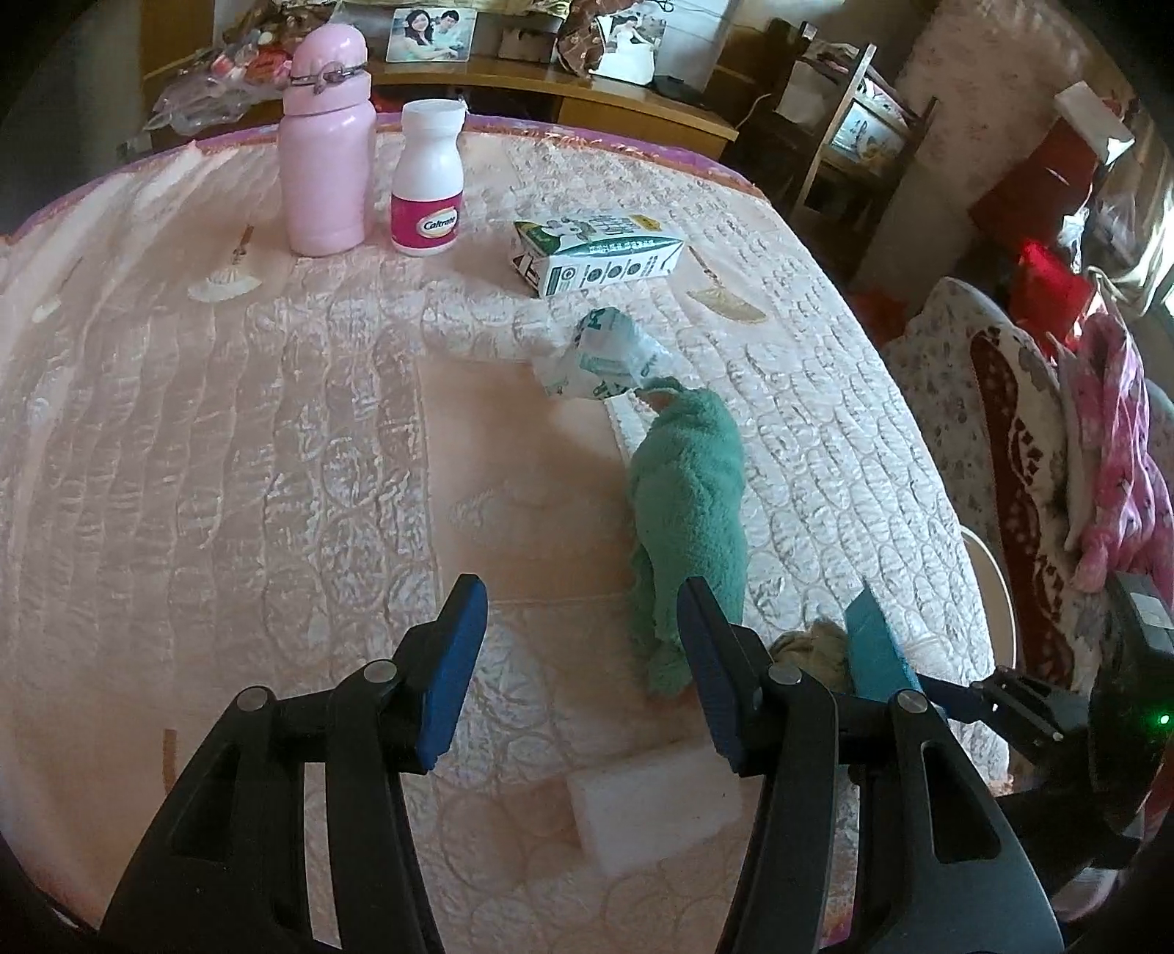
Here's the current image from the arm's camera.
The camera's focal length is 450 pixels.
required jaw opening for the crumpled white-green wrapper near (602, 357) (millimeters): 39
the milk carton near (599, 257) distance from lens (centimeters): 26.5
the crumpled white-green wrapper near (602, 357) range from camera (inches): 7.7
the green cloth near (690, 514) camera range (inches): 6.3
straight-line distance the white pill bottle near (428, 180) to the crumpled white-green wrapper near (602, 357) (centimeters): 17.1
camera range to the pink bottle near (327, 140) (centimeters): 18.0
